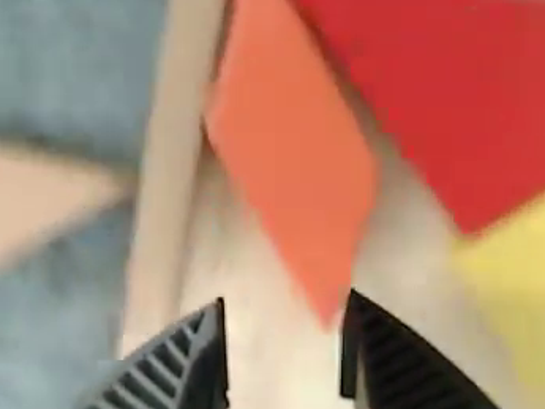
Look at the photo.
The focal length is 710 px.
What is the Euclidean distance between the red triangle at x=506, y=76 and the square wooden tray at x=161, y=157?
Roughly 6.9 cm.

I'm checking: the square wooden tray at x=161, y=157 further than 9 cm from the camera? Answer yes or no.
Yes.

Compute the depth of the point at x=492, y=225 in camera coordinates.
Roughly 14.3 cm.

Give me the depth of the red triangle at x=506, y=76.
Roughly 13.8 cm.

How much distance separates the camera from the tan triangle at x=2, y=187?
Roughly 14.3 cm.

